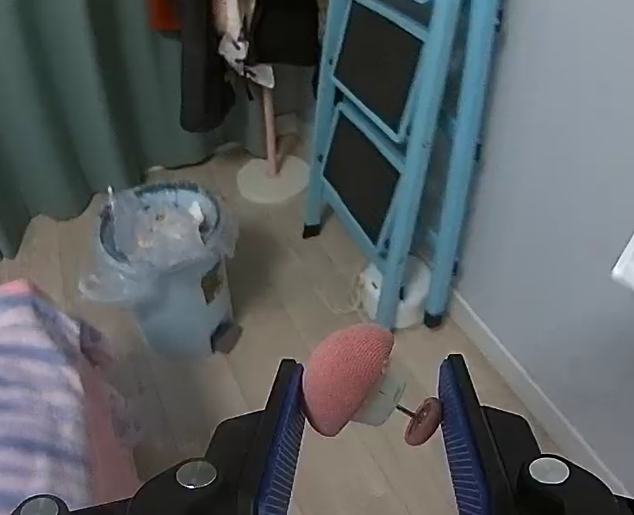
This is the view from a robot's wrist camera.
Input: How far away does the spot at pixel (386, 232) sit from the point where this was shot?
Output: About 960mm.
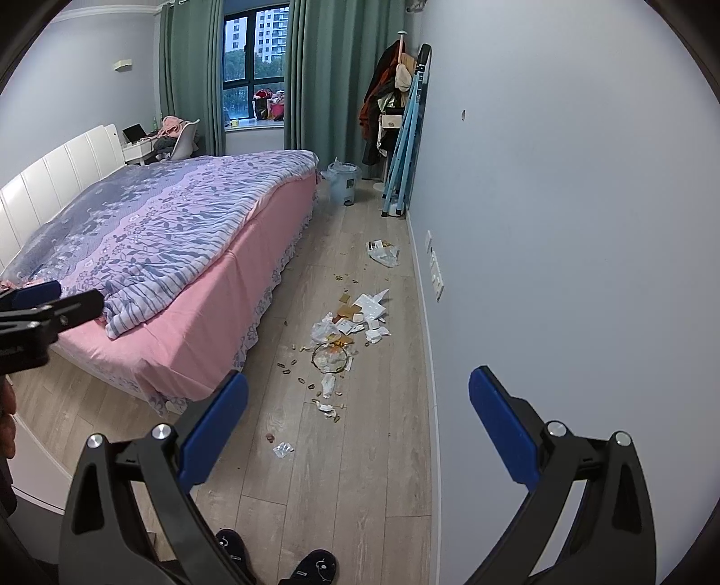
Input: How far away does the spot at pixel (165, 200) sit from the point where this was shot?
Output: About 1163mm.
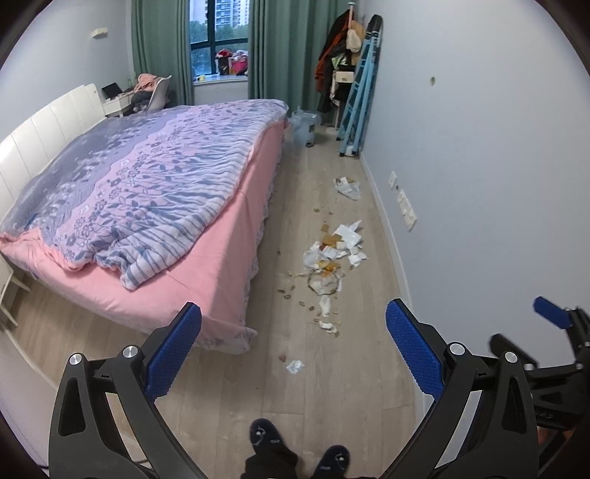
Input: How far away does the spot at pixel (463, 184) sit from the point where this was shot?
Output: About 626mm.
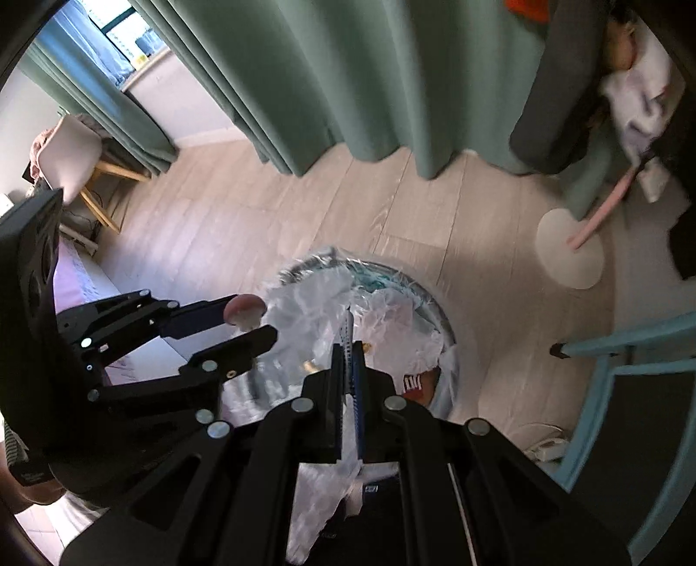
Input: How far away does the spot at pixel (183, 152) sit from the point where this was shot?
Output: About 1055mm.
